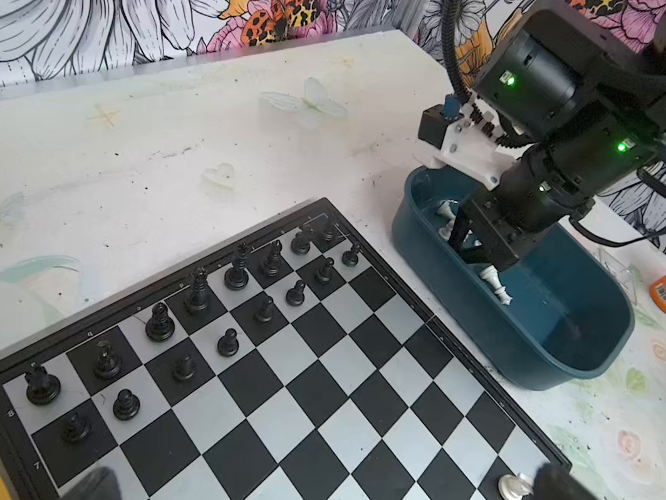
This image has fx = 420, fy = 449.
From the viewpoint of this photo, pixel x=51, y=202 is 15 in away.
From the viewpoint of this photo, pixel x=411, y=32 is 34 in away.
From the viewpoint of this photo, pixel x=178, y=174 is 17 in away.
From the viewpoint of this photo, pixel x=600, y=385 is 18 in away.
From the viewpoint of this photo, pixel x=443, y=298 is 17 in away.
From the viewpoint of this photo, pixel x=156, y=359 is 12 in away.
